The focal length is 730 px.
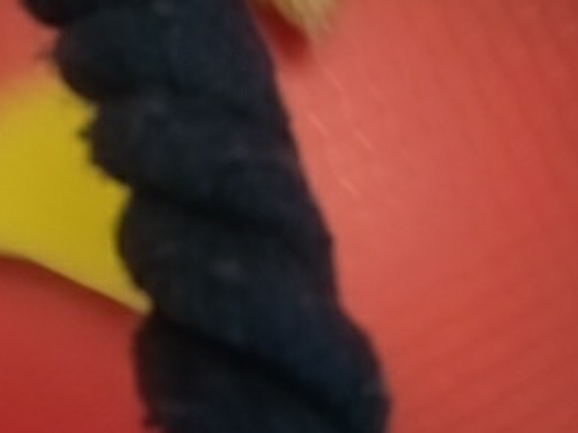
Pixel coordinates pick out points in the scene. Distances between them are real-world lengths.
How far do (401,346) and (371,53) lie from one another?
0.07 metres

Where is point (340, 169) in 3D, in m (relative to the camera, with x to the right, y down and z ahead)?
(0.012, -0.011, 0.173)

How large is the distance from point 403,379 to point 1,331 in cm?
9.4

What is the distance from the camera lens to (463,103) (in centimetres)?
17.9

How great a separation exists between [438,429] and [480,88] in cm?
8.4

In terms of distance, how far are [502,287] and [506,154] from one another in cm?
3.3

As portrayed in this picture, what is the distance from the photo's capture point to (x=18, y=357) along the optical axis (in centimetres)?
15.9

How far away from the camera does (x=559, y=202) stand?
0.18m

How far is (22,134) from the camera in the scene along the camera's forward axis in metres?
0.15

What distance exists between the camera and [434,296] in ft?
0.57

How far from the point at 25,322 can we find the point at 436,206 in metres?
0.10

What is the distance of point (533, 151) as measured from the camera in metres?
0.18

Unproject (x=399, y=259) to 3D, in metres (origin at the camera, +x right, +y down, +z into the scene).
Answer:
(0.027, 0.010, 0.174)

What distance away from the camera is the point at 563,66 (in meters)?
0.18

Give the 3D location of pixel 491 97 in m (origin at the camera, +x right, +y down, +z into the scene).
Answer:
(0.049, -0.029, 0.180)

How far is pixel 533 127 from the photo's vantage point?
0.18 m

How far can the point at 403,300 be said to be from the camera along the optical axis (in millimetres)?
174
